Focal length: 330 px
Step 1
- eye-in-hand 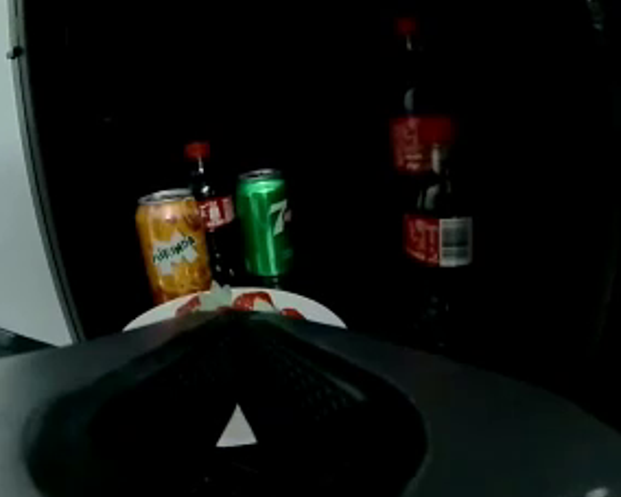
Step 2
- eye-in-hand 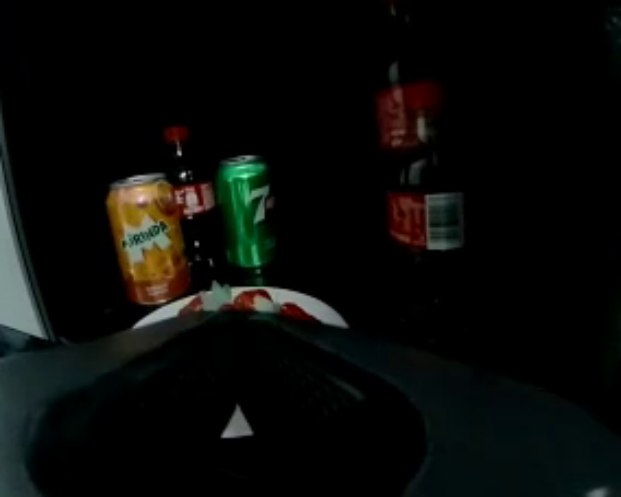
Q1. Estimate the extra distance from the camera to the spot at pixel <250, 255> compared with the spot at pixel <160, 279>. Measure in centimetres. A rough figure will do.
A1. 6 centimetres

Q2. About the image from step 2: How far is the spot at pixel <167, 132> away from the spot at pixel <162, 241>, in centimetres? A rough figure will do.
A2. 11 centimetres

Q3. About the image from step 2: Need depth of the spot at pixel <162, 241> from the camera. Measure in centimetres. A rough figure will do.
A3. 25 centimetres

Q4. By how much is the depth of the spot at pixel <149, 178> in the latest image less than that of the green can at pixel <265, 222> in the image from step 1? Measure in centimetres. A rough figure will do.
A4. 8 centimetres

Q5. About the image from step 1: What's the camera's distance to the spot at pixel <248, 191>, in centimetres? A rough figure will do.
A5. 32 centimetres

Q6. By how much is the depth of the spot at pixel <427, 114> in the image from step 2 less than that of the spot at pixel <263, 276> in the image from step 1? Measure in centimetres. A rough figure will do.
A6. 18 centimetres

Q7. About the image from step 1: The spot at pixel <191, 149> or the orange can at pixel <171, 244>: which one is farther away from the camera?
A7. The spot at pixel <191, 149>

